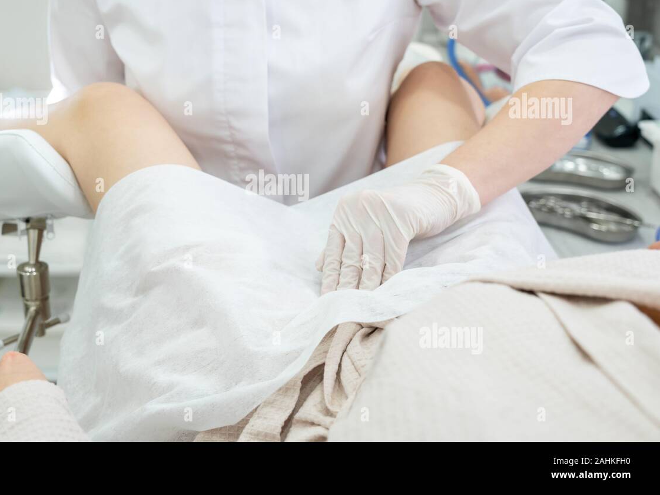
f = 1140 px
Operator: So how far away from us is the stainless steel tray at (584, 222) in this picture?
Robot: Approximately 226.5 cm.
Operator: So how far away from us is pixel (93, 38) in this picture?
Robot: Approximately 188.4 cm.
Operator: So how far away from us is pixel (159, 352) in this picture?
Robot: Approximately 138.9 cm.
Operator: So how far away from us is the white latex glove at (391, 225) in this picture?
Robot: Approximately 151.0 cm.
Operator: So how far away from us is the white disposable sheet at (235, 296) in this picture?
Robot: Approximately 139.5 cm.
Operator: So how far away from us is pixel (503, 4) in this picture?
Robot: Approximately 169.9 cm.
